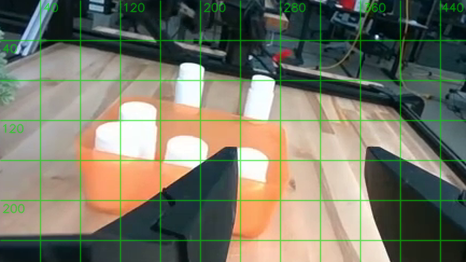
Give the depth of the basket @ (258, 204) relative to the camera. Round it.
31 cm
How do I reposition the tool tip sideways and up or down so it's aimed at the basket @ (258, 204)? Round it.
left by 3 cm, down by 13 cm
